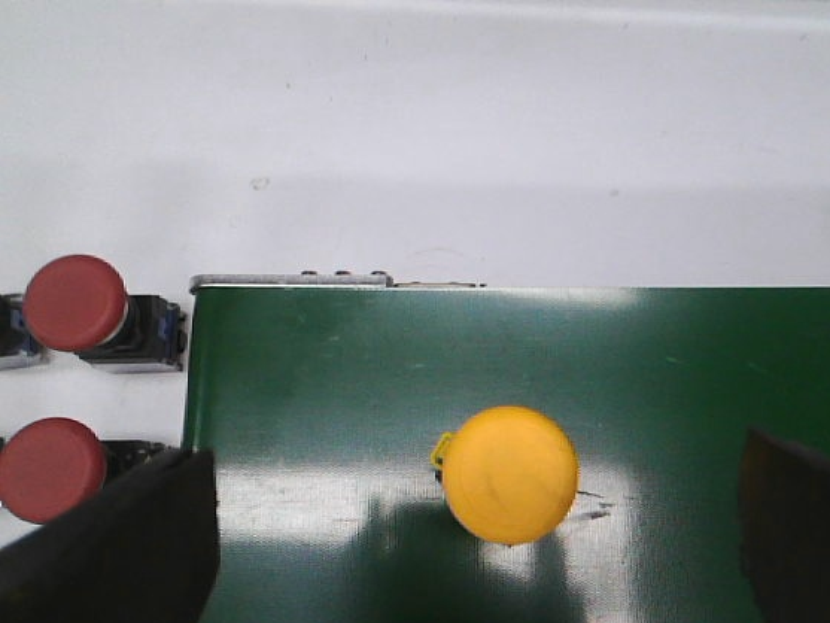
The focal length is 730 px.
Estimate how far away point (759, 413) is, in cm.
27.8
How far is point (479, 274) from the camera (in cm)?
36.0
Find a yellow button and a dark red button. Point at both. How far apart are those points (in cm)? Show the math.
Yellow button: pixel (510, 461), depth ≈ 17.3 cm
Dark red button: pixel (76, 298), depth ≈ 27.5 cm
Offset in the image plane ≈ 16.3 cm
Depth offset = 27.5 - 17.3 = 10.2 cm
Straight-line distance = √(offset in the image plane² + depth offset²) = √(16.3² + 10.2²) = 19.2 cm
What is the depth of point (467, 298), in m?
0.286
